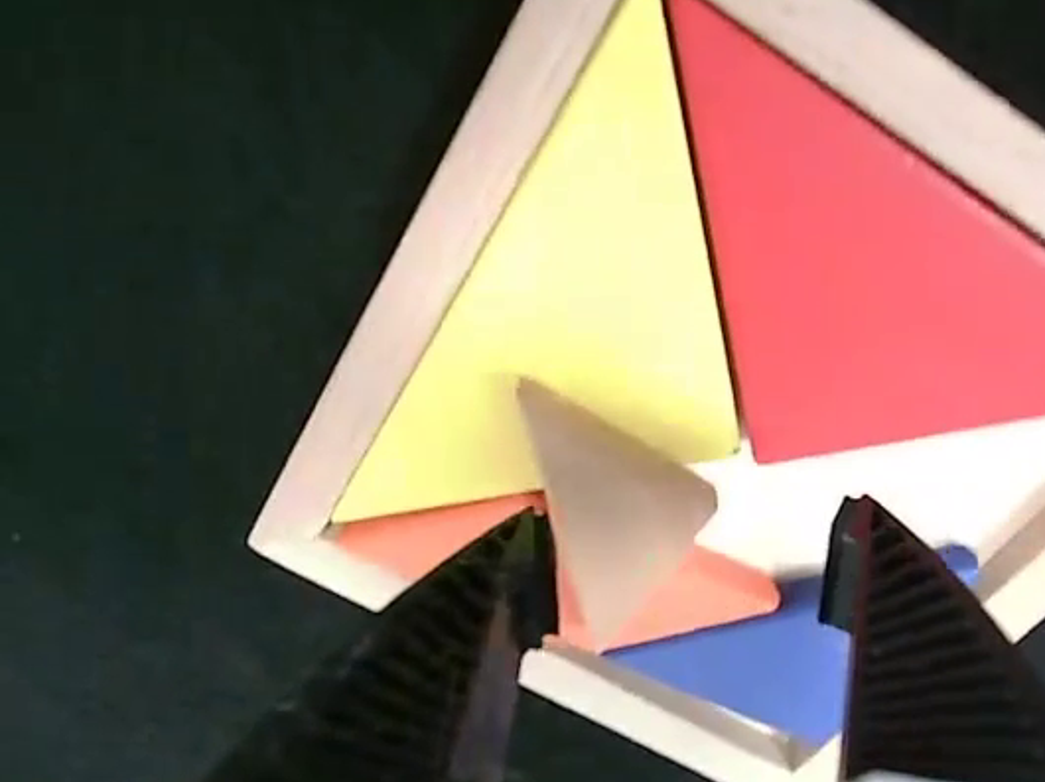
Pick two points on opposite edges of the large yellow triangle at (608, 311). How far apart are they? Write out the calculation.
True size ≈ 4.3 cm
Edges: (485, 242), (731, 380)
Size in pixels = √((731 - 485)² + (380 - 242)²) = 282 px
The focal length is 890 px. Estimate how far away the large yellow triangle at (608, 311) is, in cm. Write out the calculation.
Distance from the camera = focal length · true size / size in pixels = 890 · 4.3 / 282 = 13.6 cm
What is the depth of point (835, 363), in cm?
13.8
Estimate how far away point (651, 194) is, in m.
0.13
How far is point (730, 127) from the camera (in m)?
0.12
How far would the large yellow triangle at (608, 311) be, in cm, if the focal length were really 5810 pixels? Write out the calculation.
Distance from the camera = focal length · true size / size in pixels = 5810 · 4.3 / 282 = 88.6 cm
